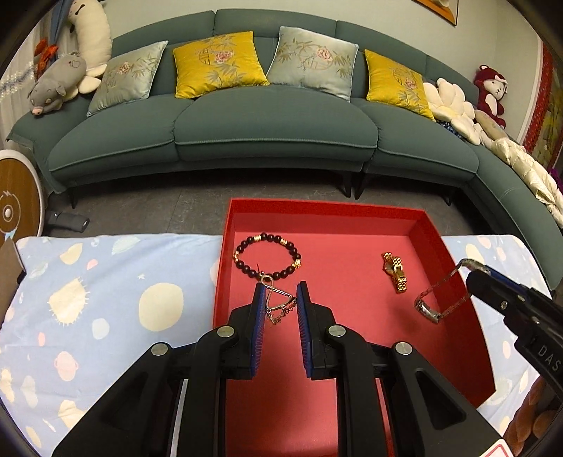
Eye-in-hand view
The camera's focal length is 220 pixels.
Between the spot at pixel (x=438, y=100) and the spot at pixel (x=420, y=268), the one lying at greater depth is the spot at pixel (x=438, y=100).
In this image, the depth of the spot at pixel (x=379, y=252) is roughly 249mm.
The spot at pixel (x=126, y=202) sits 817mm from the camera.
